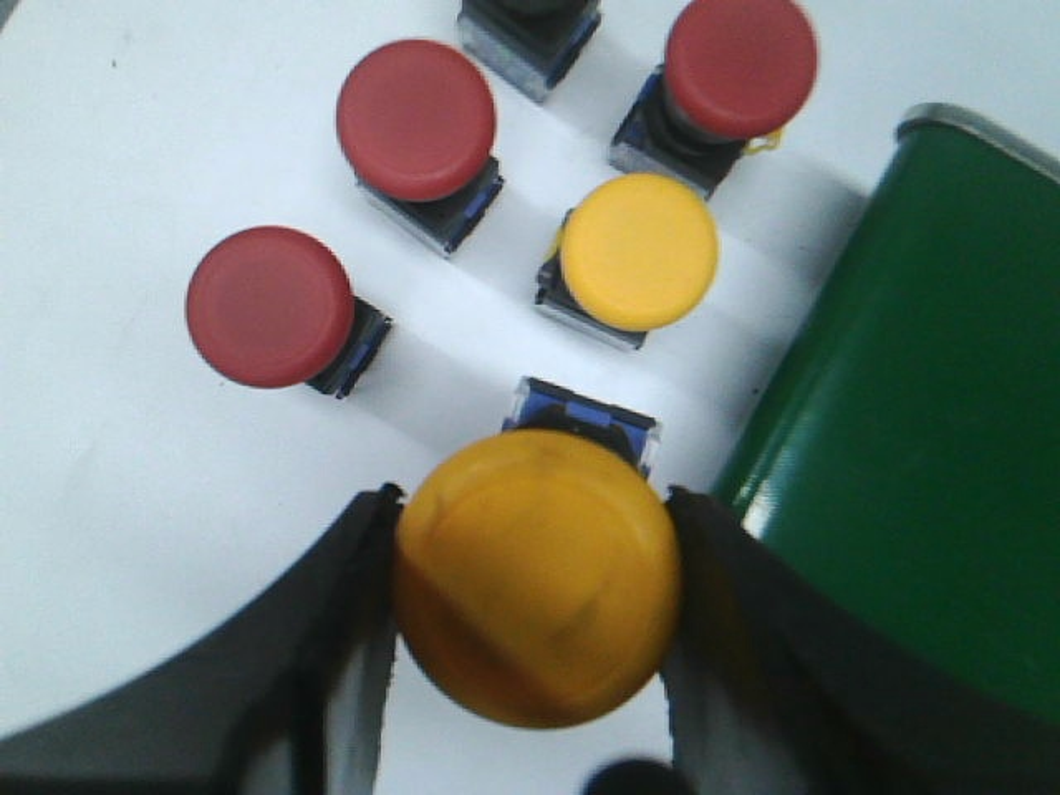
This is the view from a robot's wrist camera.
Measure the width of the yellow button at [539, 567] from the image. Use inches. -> ~1.4 in
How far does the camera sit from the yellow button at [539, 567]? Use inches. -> ~4.0 in
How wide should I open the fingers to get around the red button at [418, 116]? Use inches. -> ~1.5 in
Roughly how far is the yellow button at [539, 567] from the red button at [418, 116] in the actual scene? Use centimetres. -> ~13.0 cm
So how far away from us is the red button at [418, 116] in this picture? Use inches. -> ~7.7 in
